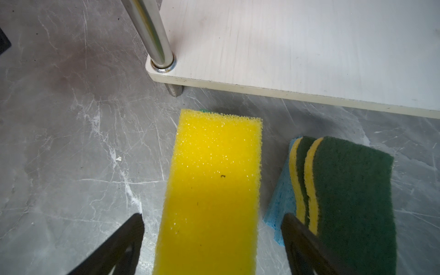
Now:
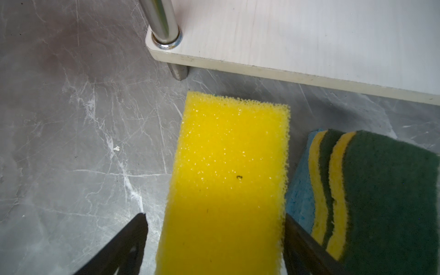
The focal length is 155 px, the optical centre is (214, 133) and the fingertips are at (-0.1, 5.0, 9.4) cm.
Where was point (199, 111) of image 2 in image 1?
[191, 125]
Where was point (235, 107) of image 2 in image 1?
[219, 121]
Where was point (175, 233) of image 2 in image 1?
[171, 223]
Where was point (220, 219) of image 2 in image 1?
[206, 210]
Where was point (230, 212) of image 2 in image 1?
[214, 204]
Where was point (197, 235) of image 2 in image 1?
[187, 224]
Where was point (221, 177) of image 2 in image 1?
[208, 176]
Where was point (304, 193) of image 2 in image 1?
[286, 193]
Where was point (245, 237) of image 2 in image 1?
[226, 224]
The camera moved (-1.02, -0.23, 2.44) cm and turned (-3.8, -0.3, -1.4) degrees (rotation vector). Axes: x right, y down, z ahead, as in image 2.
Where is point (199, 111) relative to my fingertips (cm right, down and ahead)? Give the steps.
In image 1: (191, 125)
Lens distortion: small
With the camera's turn undone = (191, 125) rotated by (3.8, 0.3, 1.4) degrees = (192, 114)
Parallax in x = 192 - 199 = -7 px, too small to triangulate
Estimated depth ≈ 10.4 cm
Right of the camera ≈ -1.0 cm
Down from the camera ≈ -1.3 cm
Offset = (right, down, depth) - fingertips = (-1.0, -1.3, 10.4) - (-0.1, 5.0, 9.4) = (-0.9, -6.3, 1.0) cm
Between the fingers? no
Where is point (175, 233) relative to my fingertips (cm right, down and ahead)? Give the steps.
In image 1: (171, 223)
Lens distortion: small
With the camera's turn undone = (171, 223) rotated by (3.8, 0.3, 1.4) degrees = (171, 209)
Parallax in y = 209 - 233 = -24 px
Pixels from centre = 209 - 133 = 76 px
Depth = (focal length × move down - pixels from centre × move ahead) / parallax = (155 × (-0.23) - 76 × 2.44) / (-24) = (-35.65 - 185.44) / (-24) = -221.09 / (-24) = 9.2 cm
Right of the camera ≈ -2.3 cm
Down from the camera ≈ 5.6 cm
Offset = (right, down, depth) - fingertips = (-2.3, 5.6, 9.2) - (-0.1, 5.0, 9.4) = (-2.2, 0.6, -0.2) cm
Between the fingers? maybe
